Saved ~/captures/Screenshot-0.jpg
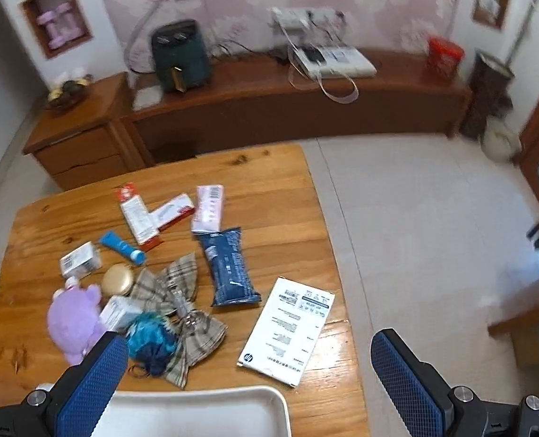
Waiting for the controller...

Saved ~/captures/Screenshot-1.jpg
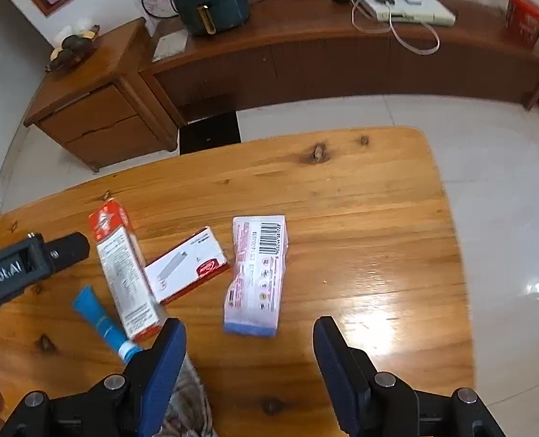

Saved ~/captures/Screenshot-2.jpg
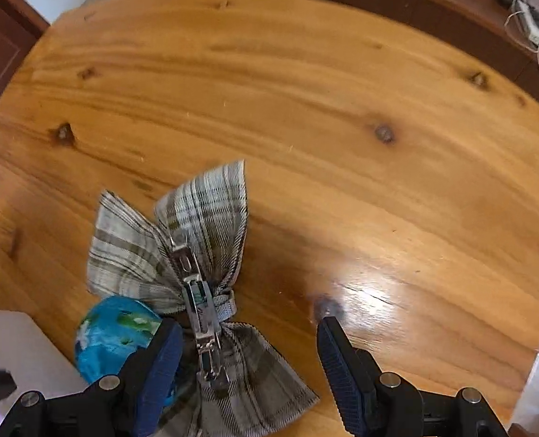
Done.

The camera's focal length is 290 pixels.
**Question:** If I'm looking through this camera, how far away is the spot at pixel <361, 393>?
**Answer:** roughly 2.8 inches

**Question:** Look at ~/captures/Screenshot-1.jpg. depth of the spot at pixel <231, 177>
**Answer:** roughly 10.5 inches

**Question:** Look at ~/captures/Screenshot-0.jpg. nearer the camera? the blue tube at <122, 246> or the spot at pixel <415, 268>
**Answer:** the blue tube at <122, 246>

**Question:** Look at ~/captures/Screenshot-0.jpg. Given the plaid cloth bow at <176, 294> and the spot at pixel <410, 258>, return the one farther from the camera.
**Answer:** the spot at pixel <410, 258>

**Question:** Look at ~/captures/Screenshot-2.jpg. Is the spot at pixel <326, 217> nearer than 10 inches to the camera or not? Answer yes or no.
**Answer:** yes

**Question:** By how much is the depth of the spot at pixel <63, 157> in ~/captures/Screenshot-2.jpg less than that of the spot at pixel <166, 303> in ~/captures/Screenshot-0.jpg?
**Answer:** 7.2 inches

